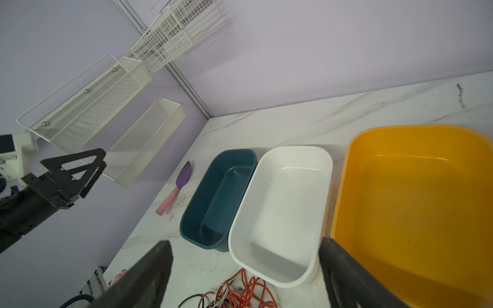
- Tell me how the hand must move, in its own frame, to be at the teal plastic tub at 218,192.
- left 70 mm, down 253 mm, forward 347 mm
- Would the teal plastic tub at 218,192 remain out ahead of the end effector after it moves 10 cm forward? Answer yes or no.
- yes
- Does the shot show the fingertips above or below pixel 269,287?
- above
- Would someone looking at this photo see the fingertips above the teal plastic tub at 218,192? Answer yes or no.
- no
